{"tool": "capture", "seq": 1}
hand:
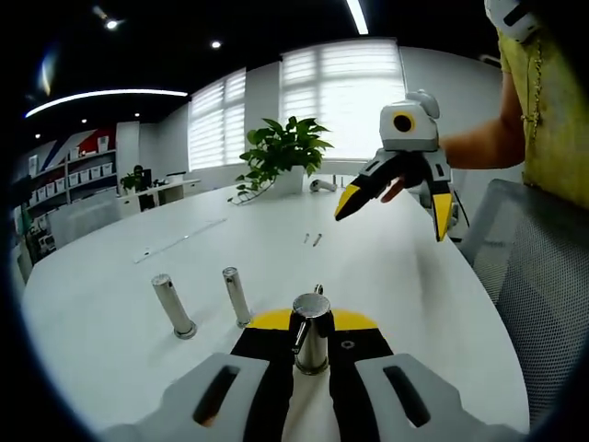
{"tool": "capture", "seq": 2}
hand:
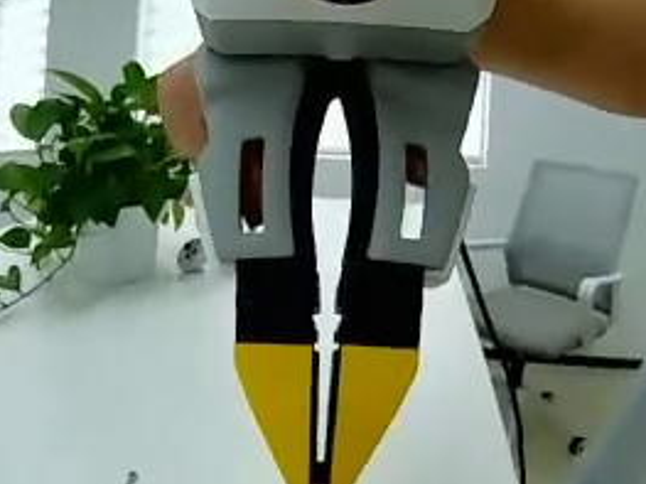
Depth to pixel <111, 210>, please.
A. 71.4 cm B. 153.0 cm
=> A
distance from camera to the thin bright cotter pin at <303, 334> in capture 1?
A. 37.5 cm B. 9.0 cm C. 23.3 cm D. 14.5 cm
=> B
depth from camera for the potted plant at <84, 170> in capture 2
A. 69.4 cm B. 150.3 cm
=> A
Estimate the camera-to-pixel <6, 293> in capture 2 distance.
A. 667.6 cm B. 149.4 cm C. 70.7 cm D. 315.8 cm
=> C
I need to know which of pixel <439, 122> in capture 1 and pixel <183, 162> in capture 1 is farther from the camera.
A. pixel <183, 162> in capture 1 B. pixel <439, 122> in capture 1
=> A
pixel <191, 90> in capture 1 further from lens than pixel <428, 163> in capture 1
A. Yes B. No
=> A
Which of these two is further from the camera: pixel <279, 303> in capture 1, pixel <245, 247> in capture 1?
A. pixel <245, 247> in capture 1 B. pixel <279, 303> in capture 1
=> A
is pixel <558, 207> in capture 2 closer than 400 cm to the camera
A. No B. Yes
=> B
